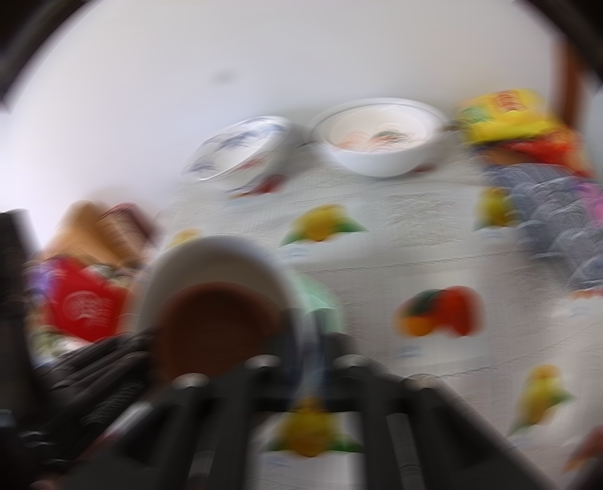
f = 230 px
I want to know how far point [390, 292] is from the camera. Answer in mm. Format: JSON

{"estimate_mm": 224}

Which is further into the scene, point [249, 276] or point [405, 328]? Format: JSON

{"estimate": "point [405, 328]"}

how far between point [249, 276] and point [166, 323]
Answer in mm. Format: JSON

{"estimate_mm": 59}

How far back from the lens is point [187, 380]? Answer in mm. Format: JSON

{"estimate_mm": 64}

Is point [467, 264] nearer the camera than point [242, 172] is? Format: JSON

{"estimate": true}

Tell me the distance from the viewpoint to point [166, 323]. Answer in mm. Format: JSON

{"estimate_mm": 110}

